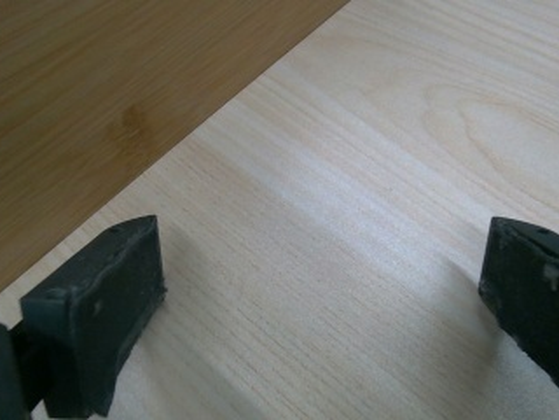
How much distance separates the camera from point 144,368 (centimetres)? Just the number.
9.3

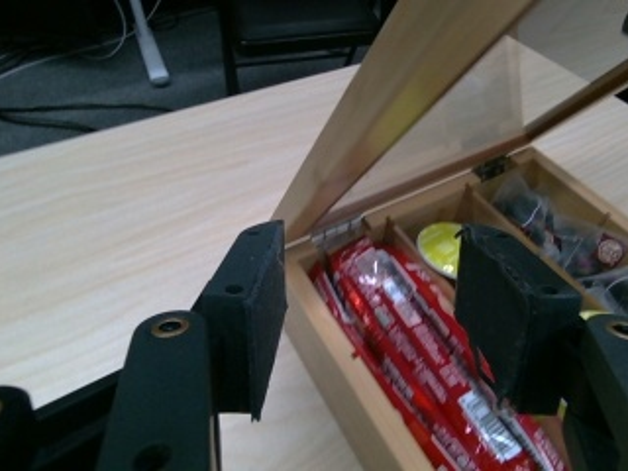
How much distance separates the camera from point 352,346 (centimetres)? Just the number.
22.4

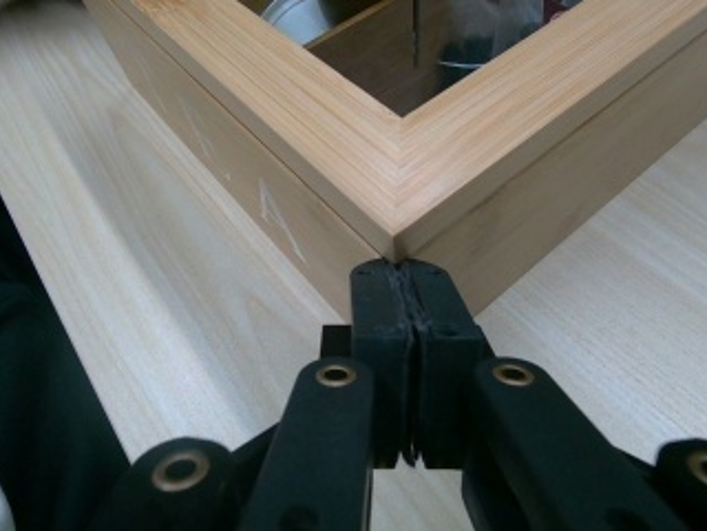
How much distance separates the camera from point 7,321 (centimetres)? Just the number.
24.4

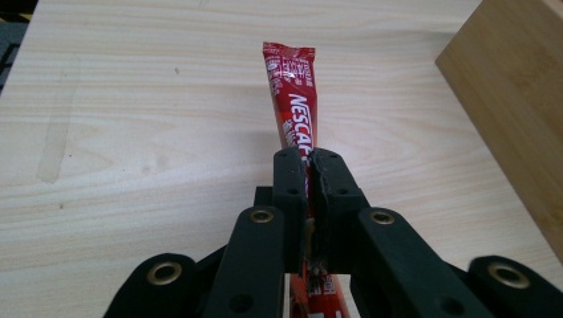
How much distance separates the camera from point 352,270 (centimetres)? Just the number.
7.7

